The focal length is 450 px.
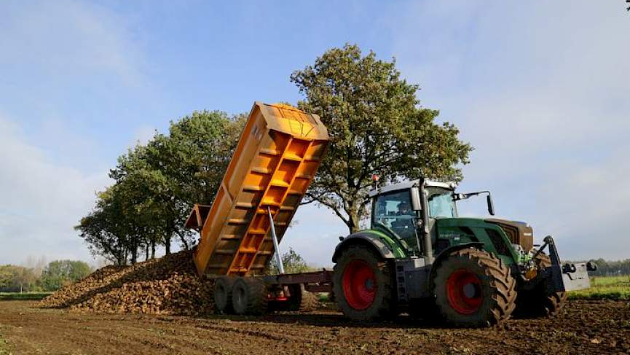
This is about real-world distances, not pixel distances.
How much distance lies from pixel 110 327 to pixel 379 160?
1112cm

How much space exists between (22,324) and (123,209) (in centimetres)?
1772

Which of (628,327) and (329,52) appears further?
(329,52)

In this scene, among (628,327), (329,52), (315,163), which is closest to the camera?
(628,327)

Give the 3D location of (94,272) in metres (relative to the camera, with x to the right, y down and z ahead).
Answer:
(-9.54, 4.09, 19.34)

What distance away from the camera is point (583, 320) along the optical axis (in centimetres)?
732

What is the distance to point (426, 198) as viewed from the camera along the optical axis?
26.8ft

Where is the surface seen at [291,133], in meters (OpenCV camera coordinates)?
(-0.53, -0.99, 10.26)

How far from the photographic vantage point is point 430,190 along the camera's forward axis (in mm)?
8502

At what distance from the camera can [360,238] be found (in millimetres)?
8680

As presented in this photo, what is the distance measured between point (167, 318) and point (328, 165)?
8193 mm

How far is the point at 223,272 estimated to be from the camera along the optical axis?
483 inches

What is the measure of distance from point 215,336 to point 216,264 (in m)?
4.62

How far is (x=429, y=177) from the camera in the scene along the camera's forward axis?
16569 mm

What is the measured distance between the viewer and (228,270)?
12.2 metres

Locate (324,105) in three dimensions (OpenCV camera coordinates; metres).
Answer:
(0.34, -2.62, 16.44)

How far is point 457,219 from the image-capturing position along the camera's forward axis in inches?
317

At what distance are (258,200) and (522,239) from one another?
19.4ft

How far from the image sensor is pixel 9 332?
8563 mm

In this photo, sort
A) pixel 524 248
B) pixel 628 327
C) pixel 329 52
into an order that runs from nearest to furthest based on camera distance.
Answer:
pixel 628 327 < pixel 524 248 < pixel 329 52

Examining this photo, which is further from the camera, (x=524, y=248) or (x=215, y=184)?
(x=215, y=184)

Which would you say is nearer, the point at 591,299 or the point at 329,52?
the point at 591,299

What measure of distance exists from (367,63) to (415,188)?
1030 centimetres
